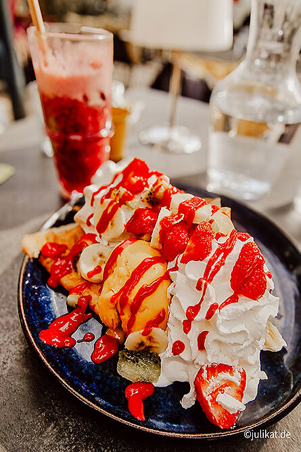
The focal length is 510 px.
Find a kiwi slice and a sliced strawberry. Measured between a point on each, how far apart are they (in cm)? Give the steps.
Kiwi slice: pixel (139, 365), depth ≈ 31.3 cm
Sliced strawberry: pixel (216, 386), depth ≈ 29.9 cm
Gap in the image plane ≈ 4.6 cm
Depth gap = 31.3 - 29.9 = 1.4 cm
Distance = sqrt(gap in the image plane^2 + depth gap^2) = sqrt(4.6^2 + 1.4^2) = 4.8 cm
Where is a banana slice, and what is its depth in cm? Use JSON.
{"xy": [147, 341], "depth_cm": 31.7}
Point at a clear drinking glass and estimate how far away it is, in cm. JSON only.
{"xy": [75, 98], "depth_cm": 44.1}
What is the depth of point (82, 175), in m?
0.49
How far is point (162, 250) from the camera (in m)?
0.34
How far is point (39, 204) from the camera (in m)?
0.50
